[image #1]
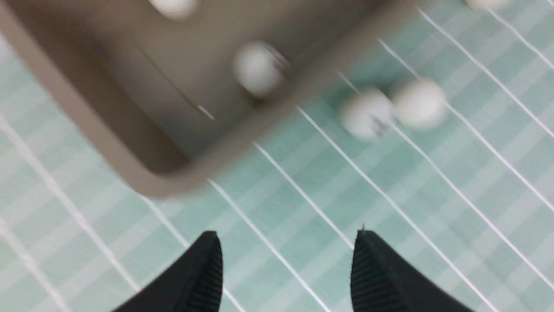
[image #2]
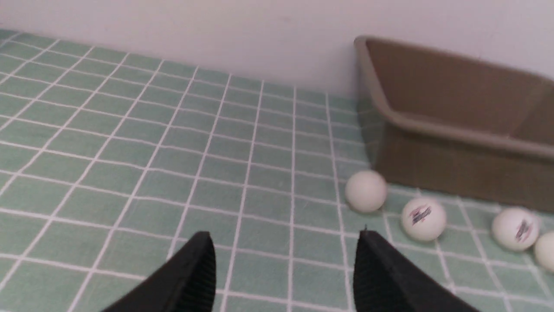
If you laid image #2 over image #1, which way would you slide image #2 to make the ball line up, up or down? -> up
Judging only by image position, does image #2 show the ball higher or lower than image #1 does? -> lower
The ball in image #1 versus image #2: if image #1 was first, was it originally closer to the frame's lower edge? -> no
